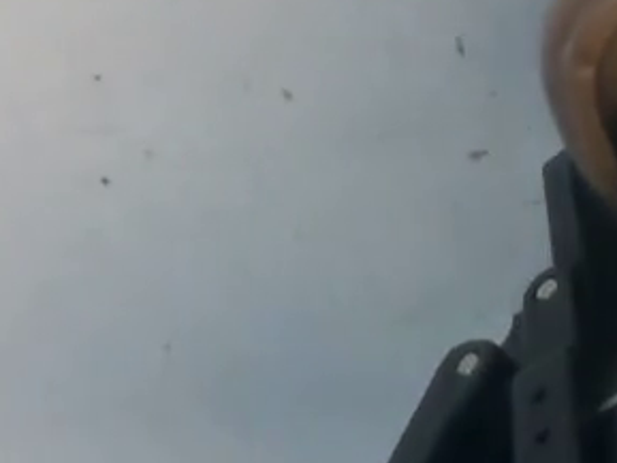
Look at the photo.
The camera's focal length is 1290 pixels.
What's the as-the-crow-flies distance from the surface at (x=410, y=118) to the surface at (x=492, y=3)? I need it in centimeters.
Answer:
about 4.1 cm
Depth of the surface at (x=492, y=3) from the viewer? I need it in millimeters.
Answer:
about 311 mm
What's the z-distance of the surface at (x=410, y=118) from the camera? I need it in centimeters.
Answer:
about 34.0 cm
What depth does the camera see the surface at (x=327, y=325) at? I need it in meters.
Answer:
about 0.401 m
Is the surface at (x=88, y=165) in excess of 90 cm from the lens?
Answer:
nope
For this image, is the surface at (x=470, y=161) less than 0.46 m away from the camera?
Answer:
yep
